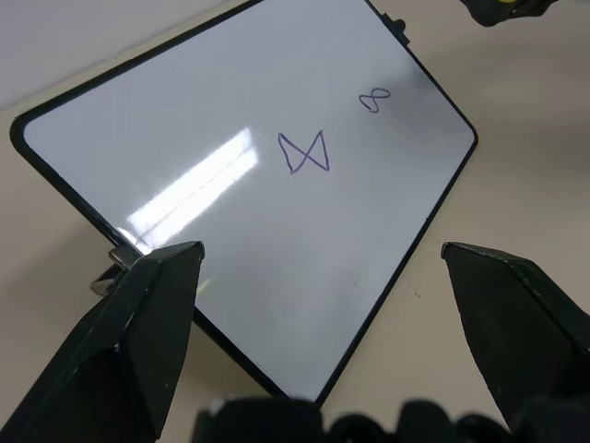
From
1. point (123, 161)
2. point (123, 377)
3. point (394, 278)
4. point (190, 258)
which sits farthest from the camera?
point (394, 278)

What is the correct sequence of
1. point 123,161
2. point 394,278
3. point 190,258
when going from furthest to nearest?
point 394,278
point 123,161
point 190,258

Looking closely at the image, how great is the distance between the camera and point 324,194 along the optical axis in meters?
0.221

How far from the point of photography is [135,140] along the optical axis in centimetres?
17.0

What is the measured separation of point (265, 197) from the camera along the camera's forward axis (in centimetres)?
20.0

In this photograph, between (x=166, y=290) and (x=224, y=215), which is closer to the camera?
(x=166, y=290)

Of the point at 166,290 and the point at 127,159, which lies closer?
the point at 166,290

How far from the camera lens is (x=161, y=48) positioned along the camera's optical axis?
18.8cm

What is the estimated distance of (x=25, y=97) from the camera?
0.988ft

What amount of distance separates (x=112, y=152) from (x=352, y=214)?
0.454ft

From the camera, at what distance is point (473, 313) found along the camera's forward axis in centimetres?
8.7

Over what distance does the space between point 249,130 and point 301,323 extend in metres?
0.110

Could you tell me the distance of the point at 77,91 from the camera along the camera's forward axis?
0.161 metres

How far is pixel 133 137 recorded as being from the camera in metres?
0.170

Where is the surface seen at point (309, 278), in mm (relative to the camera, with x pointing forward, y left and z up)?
(202, -8, -31)

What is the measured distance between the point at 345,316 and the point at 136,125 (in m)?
0.149

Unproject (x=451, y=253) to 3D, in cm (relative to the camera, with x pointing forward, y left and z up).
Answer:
(10.1, -4.4, -0.8)

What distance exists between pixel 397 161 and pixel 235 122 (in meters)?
0.125

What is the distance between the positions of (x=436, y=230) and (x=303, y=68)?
162 mm

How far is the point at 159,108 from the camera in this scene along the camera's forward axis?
0.180 metres

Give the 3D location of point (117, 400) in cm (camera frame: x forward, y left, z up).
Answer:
(6.1, 3.0, -3.0)

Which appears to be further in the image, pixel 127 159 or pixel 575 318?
pixel 127 159

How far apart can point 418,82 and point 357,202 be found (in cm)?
13.8
